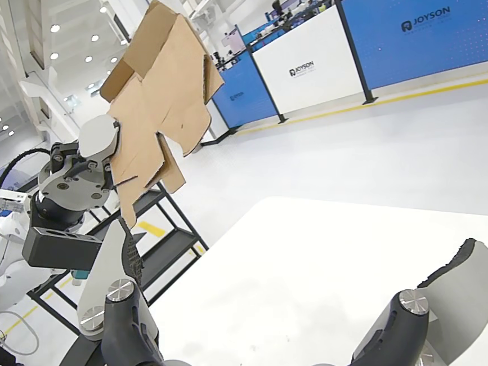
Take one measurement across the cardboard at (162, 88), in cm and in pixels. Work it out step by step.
True size ≈ 16.5 cm
Edges: (117, 192), (191, 24)
Apparent size = √((191 − 117)² + (192 − 24)²) = 184 px
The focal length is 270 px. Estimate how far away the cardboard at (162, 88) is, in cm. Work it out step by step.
Distance from the camera = focal length × true size ÷ apparent size = 270 × 16.5 ÷ 184 = 24.2 cm
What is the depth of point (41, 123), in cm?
490.2
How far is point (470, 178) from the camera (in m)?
1.340
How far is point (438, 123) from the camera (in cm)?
189.2
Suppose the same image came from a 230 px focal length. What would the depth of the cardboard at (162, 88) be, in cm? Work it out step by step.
Distance from the camera = focal length × true size ÷ apparent size = 230 × 16.5 ÷ 184 = 20.6 cm
